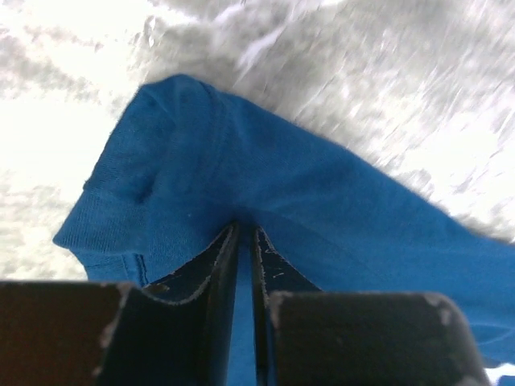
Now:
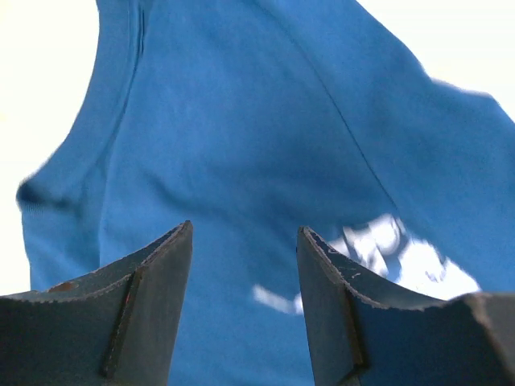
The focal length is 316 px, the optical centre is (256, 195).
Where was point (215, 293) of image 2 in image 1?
out of view
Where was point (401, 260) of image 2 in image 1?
out of view
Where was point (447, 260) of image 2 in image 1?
out of view
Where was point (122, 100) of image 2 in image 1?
hidden
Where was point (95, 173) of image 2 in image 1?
out of view
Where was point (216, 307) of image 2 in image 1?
out of view
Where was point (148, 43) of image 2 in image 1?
hidden
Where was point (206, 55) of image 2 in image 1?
hidden
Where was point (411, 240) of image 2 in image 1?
out of view
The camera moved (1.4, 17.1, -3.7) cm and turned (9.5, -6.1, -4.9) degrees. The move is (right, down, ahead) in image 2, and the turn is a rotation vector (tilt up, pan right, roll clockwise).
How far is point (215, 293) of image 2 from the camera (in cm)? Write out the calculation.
In image 1: out of view, so can't triangulate
Depth by eye: about 25.1 cm
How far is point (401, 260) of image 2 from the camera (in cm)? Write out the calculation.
In image 1: out of view, so can't triangulate
Depth by eye: about 25.1 cm
